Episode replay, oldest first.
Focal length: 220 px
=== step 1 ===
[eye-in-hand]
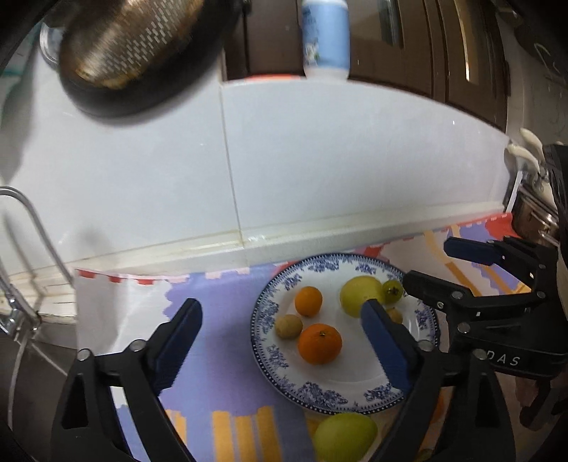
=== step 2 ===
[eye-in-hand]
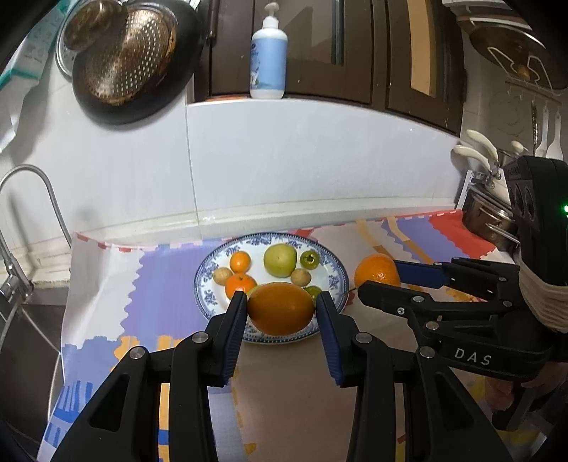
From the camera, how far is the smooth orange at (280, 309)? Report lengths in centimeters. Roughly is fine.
11 centimeters
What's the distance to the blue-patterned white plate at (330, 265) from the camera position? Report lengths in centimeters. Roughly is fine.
33 centimeters
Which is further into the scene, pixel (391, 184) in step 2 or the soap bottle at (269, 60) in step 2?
pixel (391, 184) in step 2
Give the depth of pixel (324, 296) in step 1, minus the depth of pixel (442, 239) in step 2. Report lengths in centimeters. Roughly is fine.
-16 centimeters
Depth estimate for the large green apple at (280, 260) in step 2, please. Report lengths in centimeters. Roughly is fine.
30 centimeters
